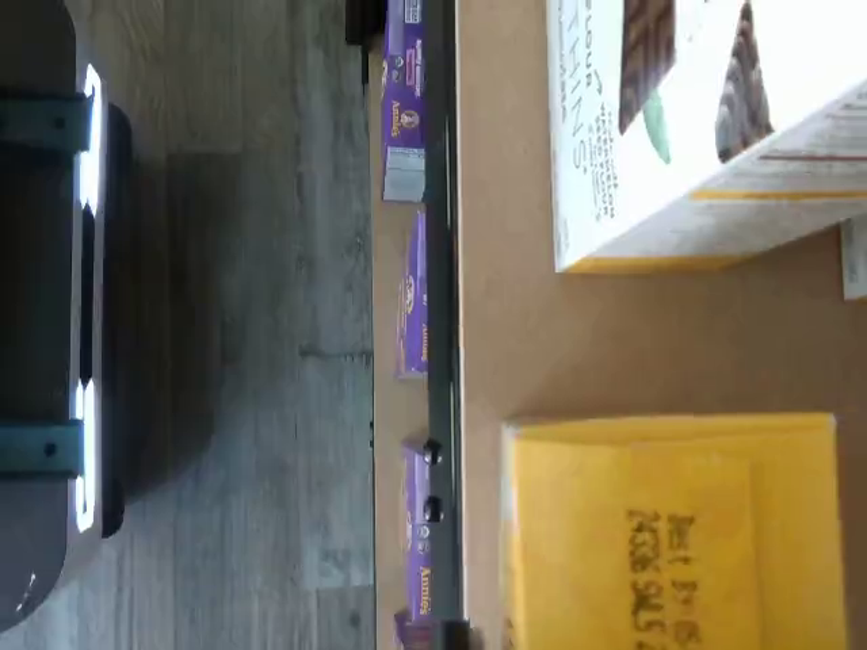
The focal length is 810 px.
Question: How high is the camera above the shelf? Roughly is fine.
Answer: 25 cm

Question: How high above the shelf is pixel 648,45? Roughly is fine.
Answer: 9 cm

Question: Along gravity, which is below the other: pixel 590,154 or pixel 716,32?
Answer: Pixel 590,154

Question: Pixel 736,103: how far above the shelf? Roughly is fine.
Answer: 12 cm

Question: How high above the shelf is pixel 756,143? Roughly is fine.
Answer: 13 cm

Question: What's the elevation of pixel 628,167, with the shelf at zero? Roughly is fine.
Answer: 7 cm

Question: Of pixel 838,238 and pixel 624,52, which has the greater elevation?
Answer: Pixel 624,52

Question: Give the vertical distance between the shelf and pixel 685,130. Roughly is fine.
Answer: 10 cm

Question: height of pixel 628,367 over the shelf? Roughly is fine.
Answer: 0 cm

